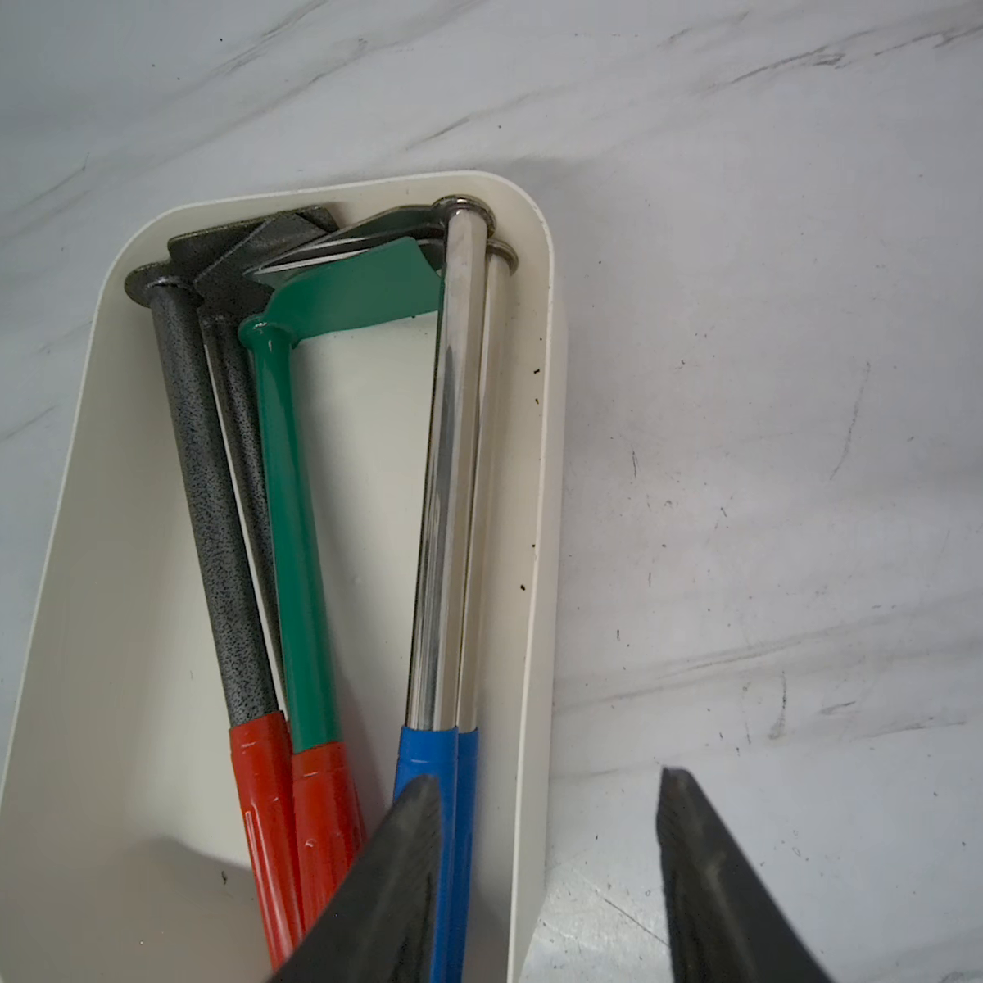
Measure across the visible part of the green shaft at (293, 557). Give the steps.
Real size ≈ 22.8 cm
Edge pixels: (264, 316), (317, 746)
Size in the image = √((317 − 264)² + (746 − 316)²) = 433 px
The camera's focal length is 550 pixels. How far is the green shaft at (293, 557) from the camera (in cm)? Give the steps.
Depth = focal length × real size ÷ size in the image = 550 × 22.8 ÷ 433 = 29.0 cm
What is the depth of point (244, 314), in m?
0.33
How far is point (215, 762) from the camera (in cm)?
31.5
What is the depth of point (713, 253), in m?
0.32
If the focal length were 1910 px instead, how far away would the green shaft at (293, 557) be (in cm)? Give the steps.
Depth = focal length × real size ÷ size in the image = 1910 × 22.8 ÷ 433 = 100.6 cm
